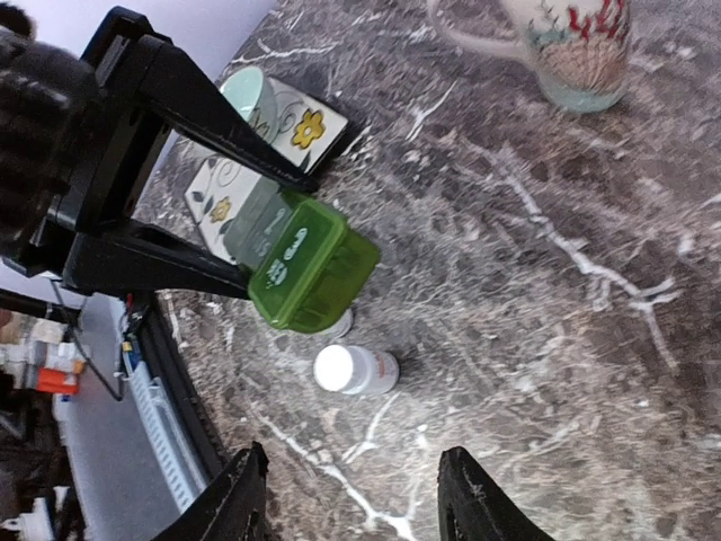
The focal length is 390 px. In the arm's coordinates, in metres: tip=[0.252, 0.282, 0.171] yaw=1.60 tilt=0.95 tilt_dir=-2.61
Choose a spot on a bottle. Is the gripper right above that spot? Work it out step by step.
Bottle: at (344, 369)
Where the gripper would land: (494, 425)
Offset right in the image: about -0.076 m
Offset up in the image: about 0.039 m
Image right, in the arm's axes = (cos(yaw), sin(yaw)) = (cos(1.60), sin(1.60)) = (-0.029, 1.000)
Image up, in the arm's axes = (-sin(yaw), cos(yaw)) = (-1.000, -0.029)
Move = offset right * image right + offset up * image up = -0.076 * (-0.029, 1.000) + 0.039 * (-1.000, -0.029) = (-0.037, -0.077) m
Target = tip + move = (0.252, 0.282) + (-0.037, -0.077) = (0.215, 0.205) m
Length of the move = sqrt((-0.037)^2 + (-0.077)^2) = 0.085 m
Lined up (within 0.02 m)? 0.085 >= 0.02, so no
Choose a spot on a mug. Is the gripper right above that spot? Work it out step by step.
Mug: at (246, 89)
Where the gripper would land: (494, 425)
Offset right in the image: about -0.211 m
Offset up in the image: about 0.349 m
Image right, in the arm's axes = (cos(yaw), sin(yaw)) = (cos(1.60), sin(1.60)) = (-0.029, 1.000)
Image up, in the arm's axes = (-sin(yaw), cos(yaw)) = (-1.000, -0.029)
Move = offset right * image right + offset up * image up = -0.211 * (-0.029, 1.000) + 0.349 * (-1.000, -0.029) = (-0.343, -0.221) m
Target = tip + move = (0.252, 0.282) + (-0.343, -0.221) = (-0.091, 0.061) m
Length of the move = sqrt((-0.343)^2 + (-0.221)^2) = 0.408 m
Lined up (within 0.02 m)? 0.408 >= 0.02, so no
